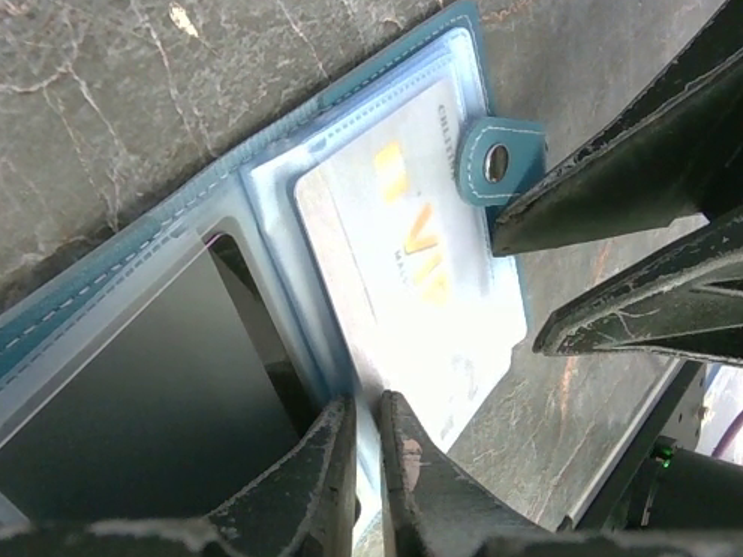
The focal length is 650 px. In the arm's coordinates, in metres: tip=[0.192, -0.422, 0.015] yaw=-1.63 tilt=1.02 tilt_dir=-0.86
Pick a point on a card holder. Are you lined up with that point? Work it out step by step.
Card holder: at (135, 391)
Where the gripper would land, going straight down: (340, 400)
Error right in the image ≈ -0.054 m
Error up in the image ≈ 0.019 m
Image right, in the arm's axes = (cos(yaw), sin(yaw)) = (cos(-1.63), sin(-1.63)) = (-0.059, -0.998)
Image up, in the arm's axes = (-sin(yaw), cos(yaw)) = (0.998, -0.059)
Move = error right × image right + error up × image up = -0.054 × (-0.059, -0.998) + 0.019 × (0.998, -0.059) = (0.022, 0.053) m
Goal = tip + move = (0.192, -0.422) + (0.022, 0.053) = (0.214, -0.369) m
Length of the move = √(0.022² + 0.053²) = 0.057 m
Lined up (within 0.02 m)? 0.057 ≥ 0.02, so no
